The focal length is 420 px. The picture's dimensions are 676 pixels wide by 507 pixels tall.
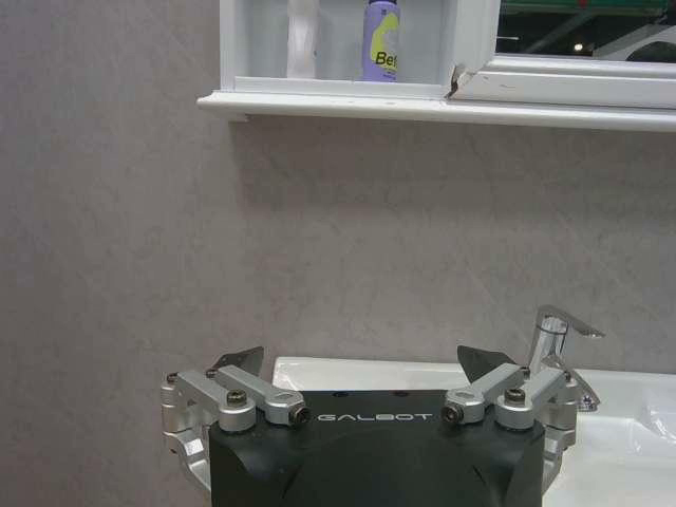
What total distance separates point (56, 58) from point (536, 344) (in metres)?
0.794

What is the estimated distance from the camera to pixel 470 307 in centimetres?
64.7

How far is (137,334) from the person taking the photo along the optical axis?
0.673m

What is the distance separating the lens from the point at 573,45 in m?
0.522

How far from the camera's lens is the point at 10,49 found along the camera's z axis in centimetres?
58.8

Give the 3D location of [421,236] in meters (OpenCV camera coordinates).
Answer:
(0.124, -0.032, 0.625)

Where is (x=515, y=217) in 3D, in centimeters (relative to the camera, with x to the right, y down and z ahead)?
(26.3, -6.0, 61.6)

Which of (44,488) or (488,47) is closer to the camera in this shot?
(488,47)

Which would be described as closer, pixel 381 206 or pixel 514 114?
pixel 514 114

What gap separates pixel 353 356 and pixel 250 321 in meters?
0.174

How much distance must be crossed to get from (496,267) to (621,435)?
0.309 metres

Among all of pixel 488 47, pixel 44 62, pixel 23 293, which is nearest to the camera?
pixel 488 47

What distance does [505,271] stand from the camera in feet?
2.081

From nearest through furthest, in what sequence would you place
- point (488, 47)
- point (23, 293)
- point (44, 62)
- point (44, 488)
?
point (488, 47)
point (44, 62)
point (23, 293)
point (44, 488)

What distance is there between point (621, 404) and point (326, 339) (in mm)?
475

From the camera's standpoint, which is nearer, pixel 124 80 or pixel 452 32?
pixel 452 32

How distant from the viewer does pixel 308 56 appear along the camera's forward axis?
51.1cm

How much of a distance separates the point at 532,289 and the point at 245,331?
1.500 feet

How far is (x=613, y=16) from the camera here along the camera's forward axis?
49.8 cm

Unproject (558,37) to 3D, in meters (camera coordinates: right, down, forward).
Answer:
(0.276, -0.278, 0.518)

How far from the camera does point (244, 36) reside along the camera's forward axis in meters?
0.523

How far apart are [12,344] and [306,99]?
64.0 centimetres

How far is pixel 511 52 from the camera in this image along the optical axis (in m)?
0.540
